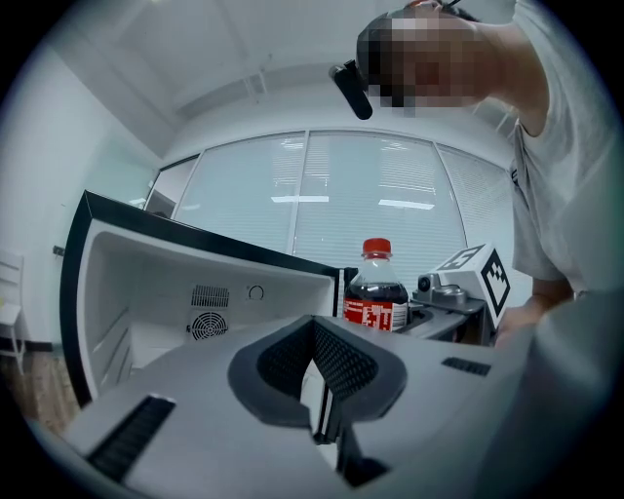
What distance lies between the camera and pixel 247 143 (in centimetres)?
109.5

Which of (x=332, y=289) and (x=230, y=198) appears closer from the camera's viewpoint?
(x=332, y=289)

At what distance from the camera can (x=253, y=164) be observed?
3.294 feet

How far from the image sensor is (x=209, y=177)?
1036 mm

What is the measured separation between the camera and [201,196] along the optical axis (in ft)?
3.241

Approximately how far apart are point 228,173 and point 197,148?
0.772m

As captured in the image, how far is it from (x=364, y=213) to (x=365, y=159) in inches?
17.38

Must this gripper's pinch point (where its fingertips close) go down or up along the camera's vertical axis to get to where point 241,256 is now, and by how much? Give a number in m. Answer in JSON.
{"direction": "up", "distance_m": 0.043}

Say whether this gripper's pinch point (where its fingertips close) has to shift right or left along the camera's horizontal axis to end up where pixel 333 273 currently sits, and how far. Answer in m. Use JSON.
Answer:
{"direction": "right", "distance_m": 0.038}

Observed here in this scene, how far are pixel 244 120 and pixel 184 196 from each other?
1.004 m

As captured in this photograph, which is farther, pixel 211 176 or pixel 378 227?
pixel 211 176

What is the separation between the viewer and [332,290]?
311 mm

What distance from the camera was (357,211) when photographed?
2.630 ft

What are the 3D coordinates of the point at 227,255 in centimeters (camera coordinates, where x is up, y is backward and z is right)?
(-0.8, -15.3, -9.6)

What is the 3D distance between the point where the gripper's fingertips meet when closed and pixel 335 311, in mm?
222

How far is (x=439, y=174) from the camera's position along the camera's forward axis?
0.810m

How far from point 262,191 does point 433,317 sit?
102.4 cm

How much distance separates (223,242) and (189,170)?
182.8cm

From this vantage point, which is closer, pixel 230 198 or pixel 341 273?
pixel 341 273

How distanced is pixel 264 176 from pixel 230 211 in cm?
34.0

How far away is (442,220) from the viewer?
2.385ft

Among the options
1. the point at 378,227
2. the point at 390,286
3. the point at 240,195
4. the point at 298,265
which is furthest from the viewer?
the point at 240,195

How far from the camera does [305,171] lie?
0.919 metres

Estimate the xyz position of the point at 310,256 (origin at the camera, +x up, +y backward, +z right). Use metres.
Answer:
(-0.044, -0.759, -0.012)

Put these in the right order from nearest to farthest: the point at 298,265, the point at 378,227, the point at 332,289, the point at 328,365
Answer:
the point at 328,365
the point at 298,265
the point at 332,289
the point at 378,227

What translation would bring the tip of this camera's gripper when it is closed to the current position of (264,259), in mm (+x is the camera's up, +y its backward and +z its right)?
(38, -81, -72)

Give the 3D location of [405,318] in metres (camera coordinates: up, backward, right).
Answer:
(-0.061, -0.109, 0.080)
